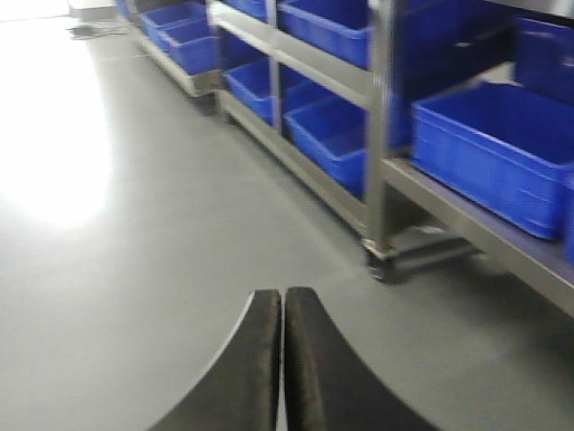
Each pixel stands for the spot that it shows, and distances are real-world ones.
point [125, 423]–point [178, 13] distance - 2.77 m
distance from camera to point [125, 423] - 1.23 m
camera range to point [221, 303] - 1.57 m
